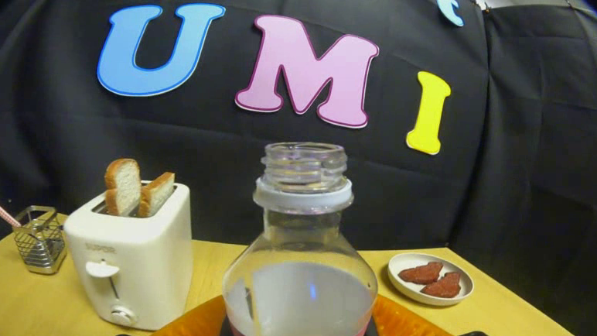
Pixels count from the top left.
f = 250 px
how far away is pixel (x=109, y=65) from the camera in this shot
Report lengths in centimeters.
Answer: 42.9 centimeters
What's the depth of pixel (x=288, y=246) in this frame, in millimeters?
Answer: 86 millimeters
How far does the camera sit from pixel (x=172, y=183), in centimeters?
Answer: 33.2 centimeters
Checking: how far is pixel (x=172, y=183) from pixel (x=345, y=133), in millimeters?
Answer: 442 millimeters
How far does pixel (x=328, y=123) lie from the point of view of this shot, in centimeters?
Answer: 61.5 centimeters
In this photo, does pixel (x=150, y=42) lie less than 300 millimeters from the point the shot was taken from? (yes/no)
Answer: no
